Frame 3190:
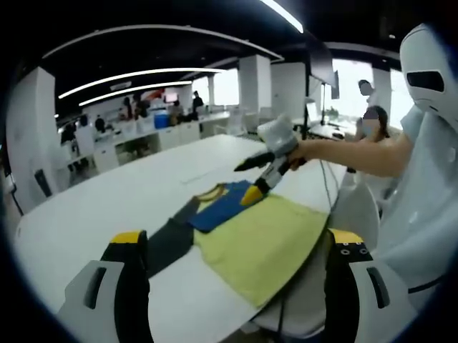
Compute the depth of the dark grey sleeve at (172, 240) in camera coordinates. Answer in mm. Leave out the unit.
380

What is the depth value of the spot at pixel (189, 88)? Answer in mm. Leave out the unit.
6149

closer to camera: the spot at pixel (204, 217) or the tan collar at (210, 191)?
spot at pixel (204, 217)

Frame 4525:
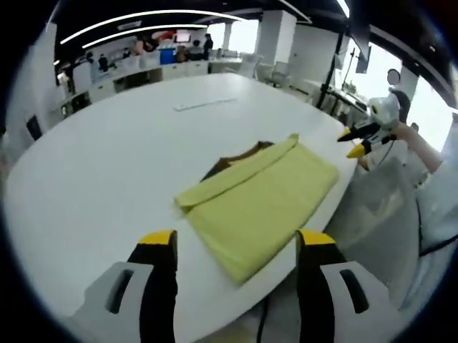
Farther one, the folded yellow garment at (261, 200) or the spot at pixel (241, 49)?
spot at pixel (241, 49)

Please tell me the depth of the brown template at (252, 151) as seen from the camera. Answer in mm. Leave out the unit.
369

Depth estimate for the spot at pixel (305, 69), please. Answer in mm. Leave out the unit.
3619

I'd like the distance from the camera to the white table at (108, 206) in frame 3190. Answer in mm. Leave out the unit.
488

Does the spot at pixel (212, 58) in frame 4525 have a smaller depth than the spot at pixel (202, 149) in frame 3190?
nope

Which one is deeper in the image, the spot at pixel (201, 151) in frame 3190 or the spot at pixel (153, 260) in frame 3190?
spot at pixel (201, 151) in frame 3190

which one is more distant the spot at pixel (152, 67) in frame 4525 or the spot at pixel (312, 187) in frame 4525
spot at pixel (152, 67) in frame 4525

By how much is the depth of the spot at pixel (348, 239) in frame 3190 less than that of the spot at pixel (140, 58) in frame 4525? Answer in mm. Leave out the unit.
1373

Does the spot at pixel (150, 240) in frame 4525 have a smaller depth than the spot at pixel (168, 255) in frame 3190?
yep

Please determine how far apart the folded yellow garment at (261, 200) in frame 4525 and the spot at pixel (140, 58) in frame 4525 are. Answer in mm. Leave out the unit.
2500

